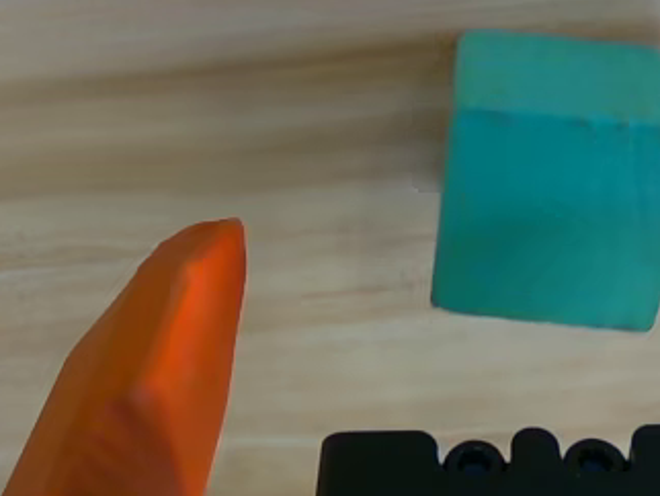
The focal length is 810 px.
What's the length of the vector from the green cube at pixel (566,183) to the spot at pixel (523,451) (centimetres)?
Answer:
5.9 centimetres.
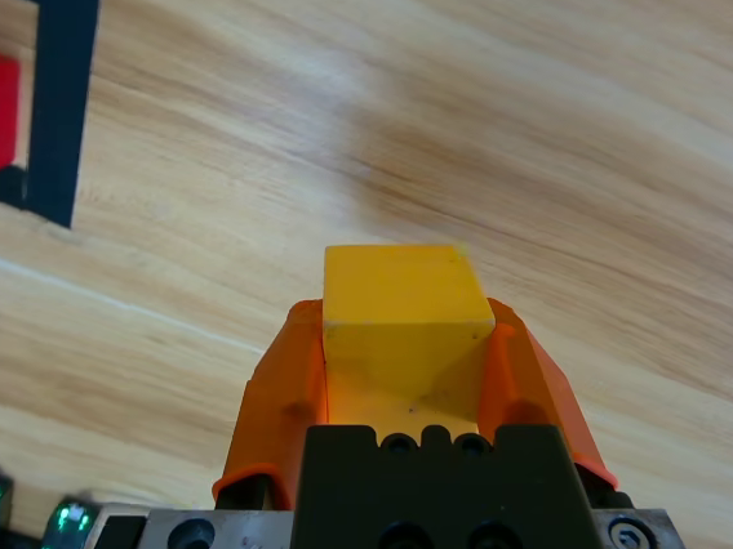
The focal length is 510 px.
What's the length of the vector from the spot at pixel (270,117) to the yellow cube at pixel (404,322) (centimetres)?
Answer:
11.1 centimetres.
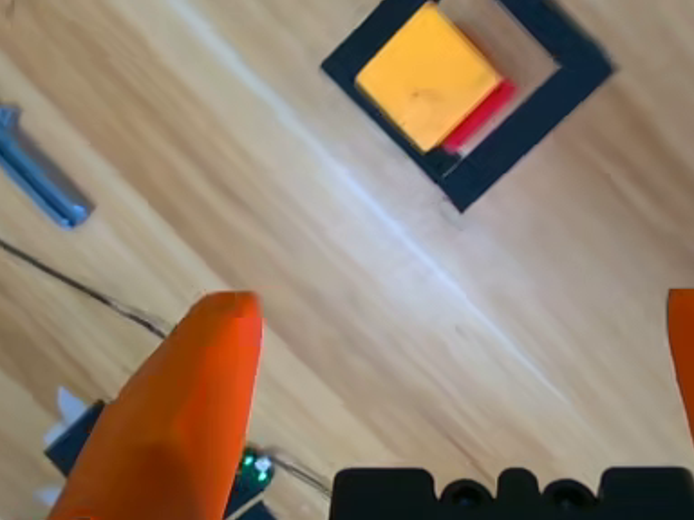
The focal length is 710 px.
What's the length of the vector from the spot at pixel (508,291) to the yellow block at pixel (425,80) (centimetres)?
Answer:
13.3 centimetres.
